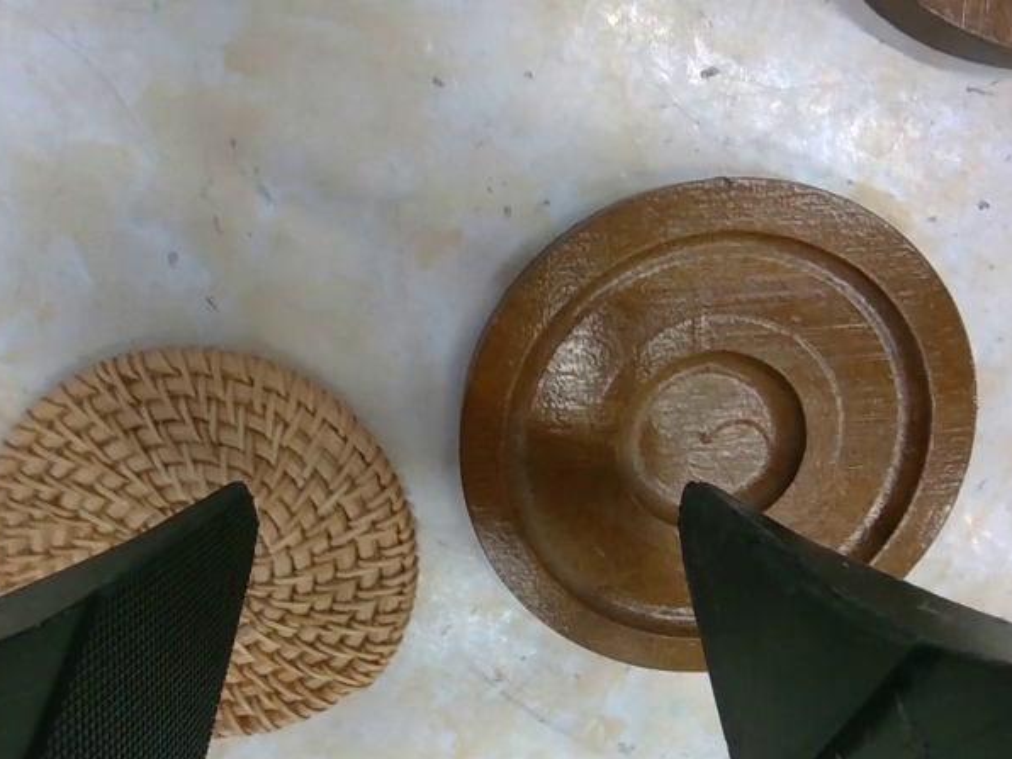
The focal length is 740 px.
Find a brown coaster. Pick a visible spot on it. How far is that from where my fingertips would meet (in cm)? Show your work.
Where the fingertips would meet: pixel (467, 503), depth ~ 14.9 cm
Brown coaster: pixel (727, 347), depth ~ 15.2 cm
Forward = object depth - fingertip depth = 15.2 - 14.9 = 0.3 cm
Right of the fingertips ~ 5.4 cm
Down from the fingertips ~ -3.2 cm
Total distance = sqrt(forward**2 + right**2 + down**2) = sqrt(0.3**2 + 5.4**2 + (-3.2)**2) = 6.3 cm
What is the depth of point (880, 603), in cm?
8.7
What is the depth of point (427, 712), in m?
0.185
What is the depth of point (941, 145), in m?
0.149
